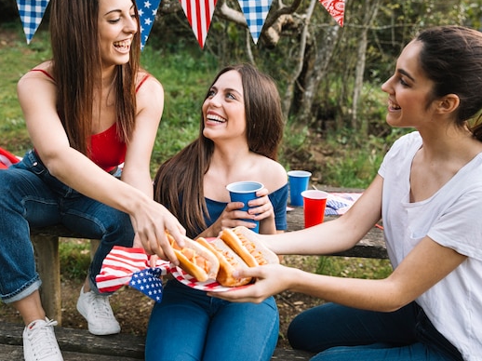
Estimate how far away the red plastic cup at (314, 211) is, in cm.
268.0
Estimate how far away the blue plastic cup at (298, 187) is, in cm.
303.7
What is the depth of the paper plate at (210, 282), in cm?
203.0
